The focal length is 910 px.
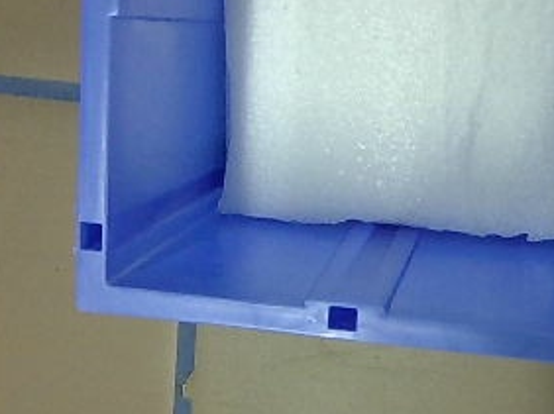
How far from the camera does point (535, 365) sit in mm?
455

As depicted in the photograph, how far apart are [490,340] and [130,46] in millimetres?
170

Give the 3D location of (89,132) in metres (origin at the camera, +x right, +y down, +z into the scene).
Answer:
(-0.066, -0.027, 0.340)

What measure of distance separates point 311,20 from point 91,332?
0.692 ft

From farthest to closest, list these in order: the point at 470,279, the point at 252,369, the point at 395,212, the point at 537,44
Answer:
the point at 252,369 > the point at 395,212 > the point at 537,44 > the point at 470,279

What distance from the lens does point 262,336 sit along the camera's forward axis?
48.7 centimetres

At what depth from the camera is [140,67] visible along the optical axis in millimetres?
356

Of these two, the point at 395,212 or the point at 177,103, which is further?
the point at 395,212

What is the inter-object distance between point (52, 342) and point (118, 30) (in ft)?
0.763

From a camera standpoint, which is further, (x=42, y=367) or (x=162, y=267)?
(x=42, y=367)

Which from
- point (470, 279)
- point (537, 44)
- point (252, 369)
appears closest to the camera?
point (470, 279)

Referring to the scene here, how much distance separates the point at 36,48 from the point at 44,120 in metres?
0.037

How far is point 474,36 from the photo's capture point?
400 millimetres

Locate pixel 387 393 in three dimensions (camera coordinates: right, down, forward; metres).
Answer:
(0.058, 0.098, 0.477)

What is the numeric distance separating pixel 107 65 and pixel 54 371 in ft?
0.783

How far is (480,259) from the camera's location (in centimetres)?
39.3

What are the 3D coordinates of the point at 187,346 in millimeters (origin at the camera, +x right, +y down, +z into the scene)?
(-46, 74, 498)

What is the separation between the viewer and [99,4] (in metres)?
0.329

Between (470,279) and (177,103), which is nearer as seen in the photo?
(470,279)

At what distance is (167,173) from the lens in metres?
0.392

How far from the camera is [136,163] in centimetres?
36.4

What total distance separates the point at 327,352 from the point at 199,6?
0.623 ft

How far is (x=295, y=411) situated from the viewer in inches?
19.32
